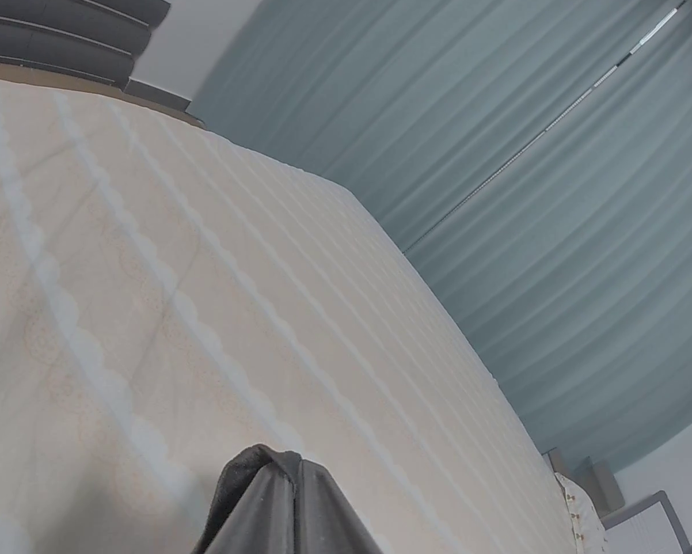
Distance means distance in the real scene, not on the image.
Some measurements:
How much is the distance from the spot at pixel (x=269, y=389) to the spot at pixel (x=383, y=56)? A rough figure will do. Tell me briefly. About 64 in, straight-line.
How much is the distance from the spot at pixel (x=270, y=189) to the spot at pixel (x=265, y=547)? A rough figure will do. Tell me briefly. About 19 in, straight-line.
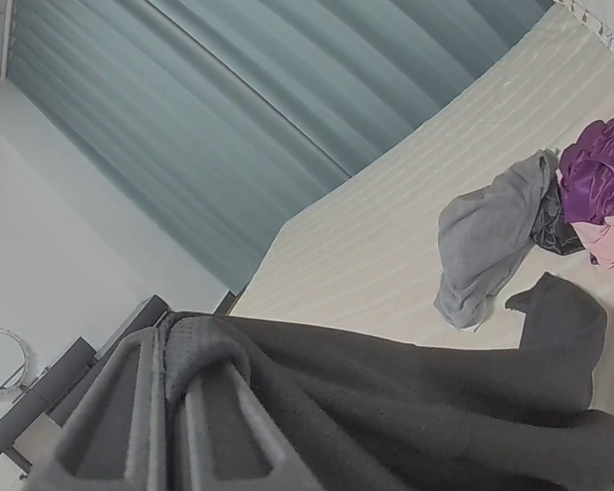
How much is the distance from the spot at pixel (x=83, y=14) to the spot at pixel (x=268, y=167)? A rough figure will do. Tell me briefly. About 61 in, straight-line.
How much is the distance from the spot at pixel (x=406, y=7) to the spot at pixel (x=124, y=250)? A rough figure will do. Tell me briefly. About 99 in, straight-line.
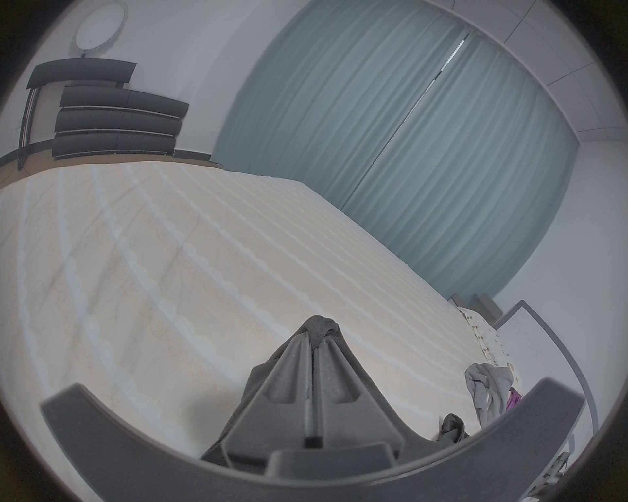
How much is the distance from the spot at pixel (x=411, y=112) to the spot at pixel (x=216, y=327)? A rough figure will do. Tell me briefly. About 64 in, straight-line.
How much is the distance from the spot at pixel (x=187, y=385) to the spot at pixel (x=427, y=118)? A rough figure will do. Tell me briefly. About 67 in, straight-line.
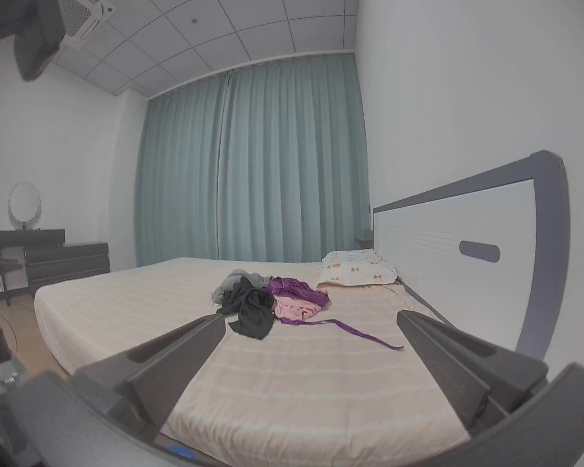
How much is the distance from the spot at pixel (x=275, y=221) to the spot at pixel (x=349, y=129)? A rough figure will do. Tell me briefly. About 50 in, straight-line.
How much is the distance from the spot at pixel (x=292, y=148) to the spot at pixel (x=251, y=99)? A rough figure will do. Tell me briefly. About 35 in, straight-line.
